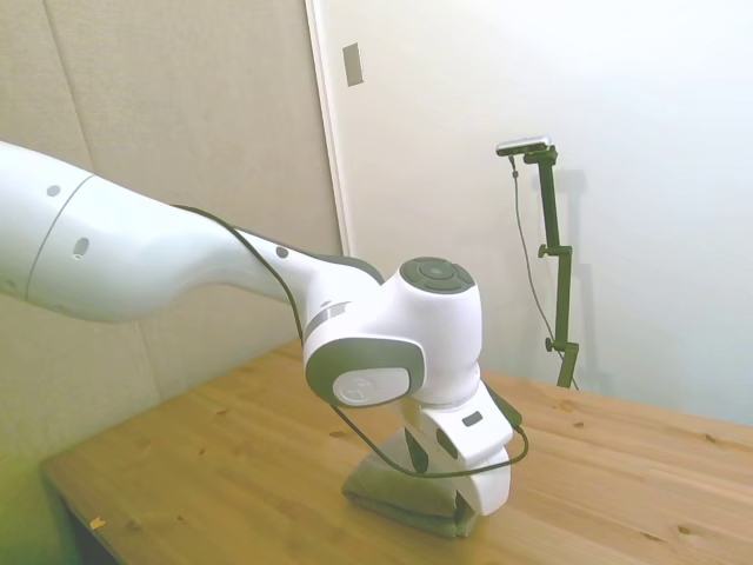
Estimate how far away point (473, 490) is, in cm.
47.4
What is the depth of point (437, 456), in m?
0.530
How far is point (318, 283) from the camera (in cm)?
49.6
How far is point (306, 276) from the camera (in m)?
0.497
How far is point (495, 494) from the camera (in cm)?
46.3
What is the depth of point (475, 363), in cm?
46.1
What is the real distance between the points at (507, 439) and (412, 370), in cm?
12.9
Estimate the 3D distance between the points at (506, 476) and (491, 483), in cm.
2.0
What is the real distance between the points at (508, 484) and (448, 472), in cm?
7.2
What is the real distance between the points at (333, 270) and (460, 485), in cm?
27.1
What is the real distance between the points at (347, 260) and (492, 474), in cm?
26.8
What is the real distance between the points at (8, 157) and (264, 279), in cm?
22.9
